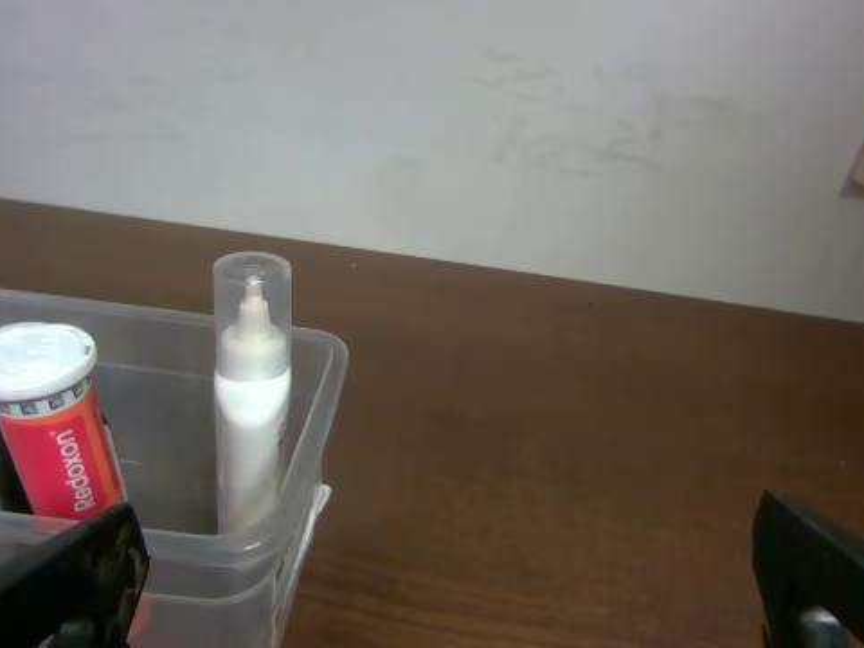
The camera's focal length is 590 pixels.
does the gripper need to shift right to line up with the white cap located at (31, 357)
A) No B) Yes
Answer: A) No
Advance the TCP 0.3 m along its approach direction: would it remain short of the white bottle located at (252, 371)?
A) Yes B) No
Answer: B) No
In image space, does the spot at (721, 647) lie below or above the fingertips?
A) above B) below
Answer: B) below
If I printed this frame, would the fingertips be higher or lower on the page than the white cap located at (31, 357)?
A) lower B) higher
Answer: A) lower
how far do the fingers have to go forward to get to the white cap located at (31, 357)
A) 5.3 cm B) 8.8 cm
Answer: B) 8.8 cm
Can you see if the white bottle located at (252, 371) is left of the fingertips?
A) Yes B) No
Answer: A) Yes
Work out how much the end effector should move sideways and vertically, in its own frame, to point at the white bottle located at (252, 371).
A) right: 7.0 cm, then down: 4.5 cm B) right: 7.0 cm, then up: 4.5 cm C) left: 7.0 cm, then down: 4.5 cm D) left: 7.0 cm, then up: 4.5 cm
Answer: C) left: 7.0 cm, then down: 4.5 cm
